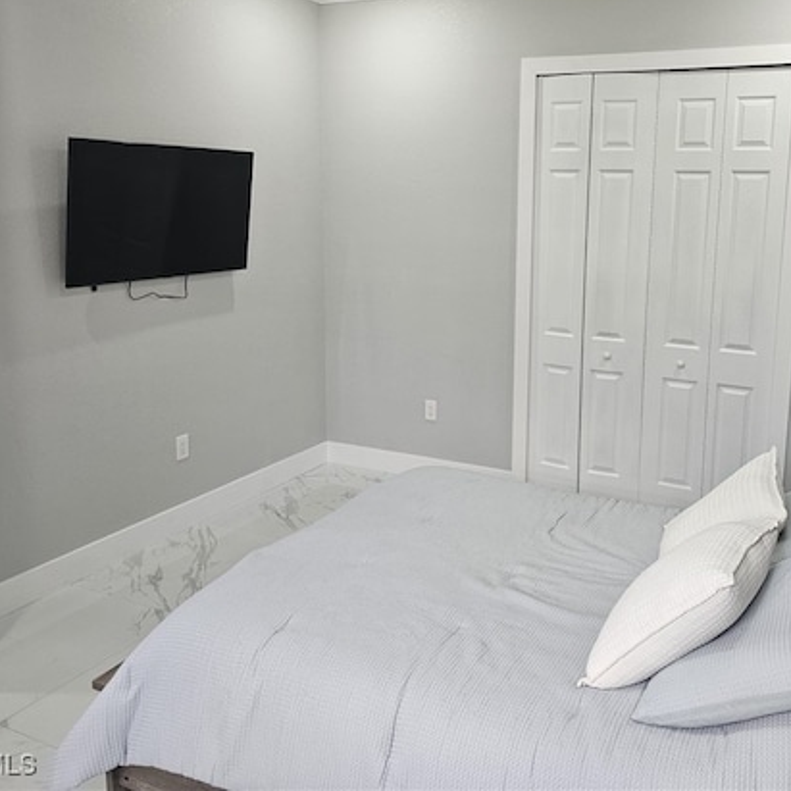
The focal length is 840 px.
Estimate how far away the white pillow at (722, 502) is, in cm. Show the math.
Edge pixels: (661, 539), (786, 511)
Real size ≈ 35.3 cm
Size in pixels = sqrt((786 - 661)^2 + (539 - 511)^2) = 128 px
Distance from the camera = focal length * real size / size in pixels = 840 * 35.3 / 128 = 231.7 cm
